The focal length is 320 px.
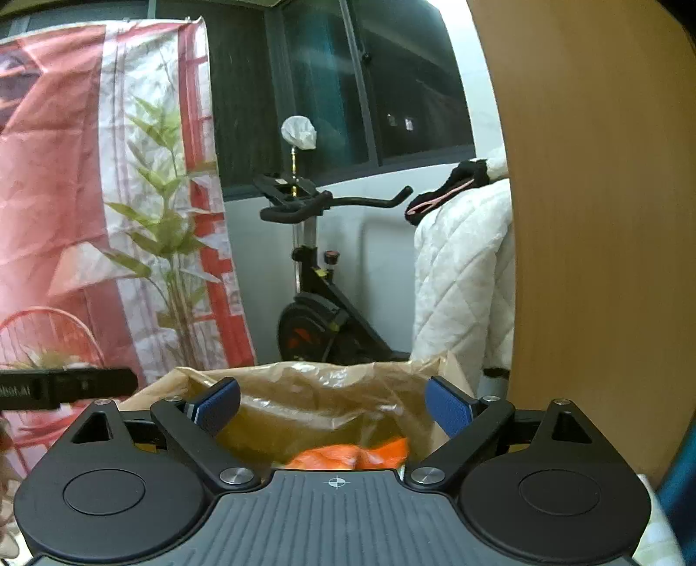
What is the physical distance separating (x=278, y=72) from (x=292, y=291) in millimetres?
1290

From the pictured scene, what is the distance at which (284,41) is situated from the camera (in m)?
1.459

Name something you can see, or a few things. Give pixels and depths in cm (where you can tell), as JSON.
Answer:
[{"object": "orange snack packet", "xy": [353, 455]}, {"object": "printed plant backdrop", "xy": [109, 196], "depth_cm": 72.9}]

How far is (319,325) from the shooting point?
3.802 ft

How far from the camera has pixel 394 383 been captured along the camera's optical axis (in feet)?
0.904

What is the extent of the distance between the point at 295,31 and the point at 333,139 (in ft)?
2.697

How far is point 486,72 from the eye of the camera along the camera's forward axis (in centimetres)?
73.1

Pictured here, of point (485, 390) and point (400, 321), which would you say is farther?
point (400, 321)

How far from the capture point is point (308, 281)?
1.192 metres

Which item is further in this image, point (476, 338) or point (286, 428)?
point (476, 338)

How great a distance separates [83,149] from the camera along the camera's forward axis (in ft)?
2.107

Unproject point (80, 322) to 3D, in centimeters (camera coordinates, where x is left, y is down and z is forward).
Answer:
(71.3, 5.9, 70.8)

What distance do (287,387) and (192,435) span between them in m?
0.240

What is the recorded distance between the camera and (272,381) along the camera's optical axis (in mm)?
308

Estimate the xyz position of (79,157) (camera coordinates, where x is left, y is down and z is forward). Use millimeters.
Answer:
(720, -408, 640)

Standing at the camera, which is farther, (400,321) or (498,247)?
(400,321)

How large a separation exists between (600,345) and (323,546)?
1.366 ft

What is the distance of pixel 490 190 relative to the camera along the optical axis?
53.4 centimetres
